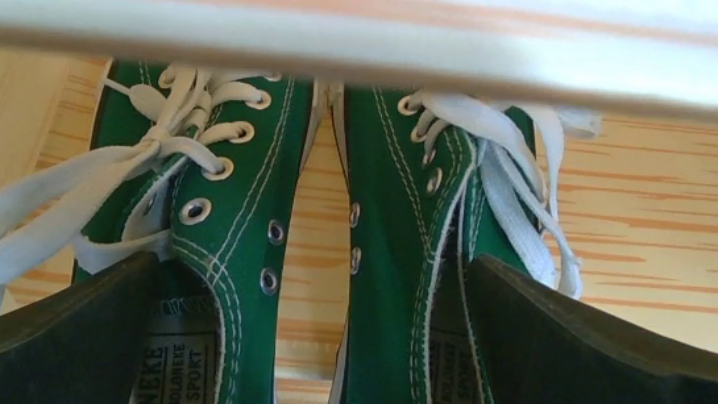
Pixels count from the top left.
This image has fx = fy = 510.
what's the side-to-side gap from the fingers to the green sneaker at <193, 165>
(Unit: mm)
Left 35 millimeters

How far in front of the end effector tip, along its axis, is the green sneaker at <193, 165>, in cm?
2.6 centimeters

